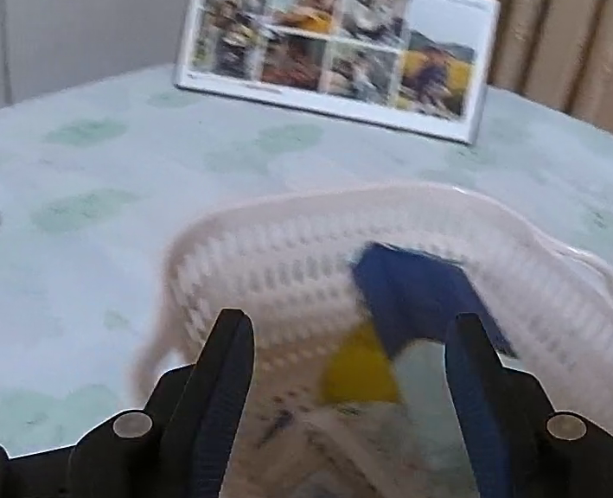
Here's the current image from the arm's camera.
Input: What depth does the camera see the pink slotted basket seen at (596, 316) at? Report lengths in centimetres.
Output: Approximately 19.2 centimetres
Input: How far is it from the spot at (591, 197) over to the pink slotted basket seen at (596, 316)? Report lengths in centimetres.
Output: Approximately 27.1 centimetres
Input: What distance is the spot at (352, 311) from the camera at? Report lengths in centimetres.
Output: Approximately 24.2 centimetres
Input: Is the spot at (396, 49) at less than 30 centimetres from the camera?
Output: No
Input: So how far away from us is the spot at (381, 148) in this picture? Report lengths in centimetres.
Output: Approximately 43.9 centimetres
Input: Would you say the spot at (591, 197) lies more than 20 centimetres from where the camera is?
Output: Yes
